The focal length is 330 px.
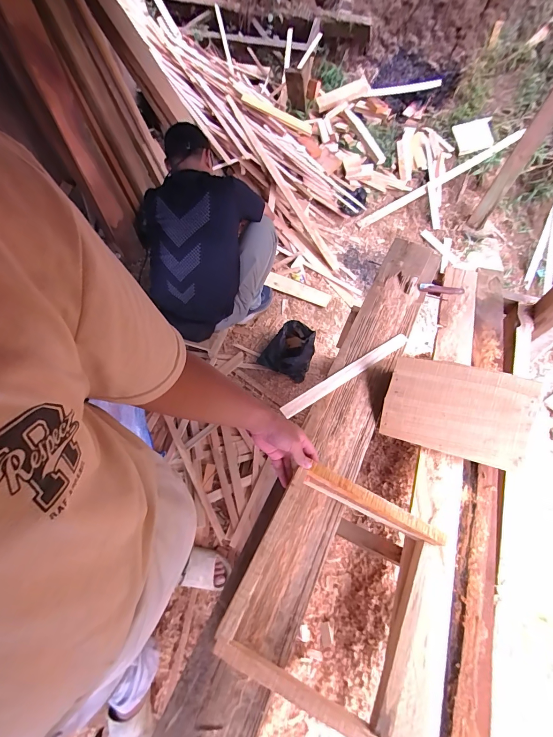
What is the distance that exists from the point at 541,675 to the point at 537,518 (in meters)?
0.65

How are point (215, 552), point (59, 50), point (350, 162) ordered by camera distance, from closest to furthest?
point (215, 552)
point (59, 50)
point (350, 162)

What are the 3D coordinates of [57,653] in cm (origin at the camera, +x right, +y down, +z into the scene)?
(-16.3, 21.2, 24.3)

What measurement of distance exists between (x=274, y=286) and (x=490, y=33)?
159.3cm

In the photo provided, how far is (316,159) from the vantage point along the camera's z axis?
2029 mm

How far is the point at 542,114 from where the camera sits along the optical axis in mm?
1498

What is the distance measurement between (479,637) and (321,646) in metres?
0.49

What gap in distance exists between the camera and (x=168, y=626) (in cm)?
107.8

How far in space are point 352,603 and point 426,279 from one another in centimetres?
94.4

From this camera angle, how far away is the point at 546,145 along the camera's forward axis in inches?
68.07

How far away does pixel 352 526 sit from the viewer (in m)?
0.72

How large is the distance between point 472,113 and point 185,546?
235.9 centimetres

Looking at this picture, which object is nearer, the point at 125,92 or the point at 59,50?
the point at 59,50

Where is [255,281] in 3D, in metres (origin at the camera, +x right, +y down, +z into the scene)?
(-0.094, -0.392, 1.487)

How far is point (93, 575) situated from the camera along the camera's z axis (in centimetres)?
26.2

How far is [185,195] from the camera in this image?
49.69 inches

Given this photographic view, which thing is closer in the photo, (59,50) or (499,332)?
(499,332)

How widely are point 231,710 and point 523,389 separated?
0.79 metres

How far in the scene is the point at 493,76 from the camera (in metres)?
1.73

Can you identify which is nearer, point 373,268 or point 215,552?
point 215,552

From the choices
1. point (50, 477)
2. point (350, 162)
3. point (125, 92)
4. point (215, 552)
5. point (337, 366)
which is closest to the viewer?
point (50, 477)

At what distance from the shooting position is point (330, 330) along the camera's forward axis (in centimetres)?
172.0

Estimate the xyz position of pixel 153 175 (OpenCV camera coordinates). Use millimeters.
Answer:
(-702, -1109, 1896)
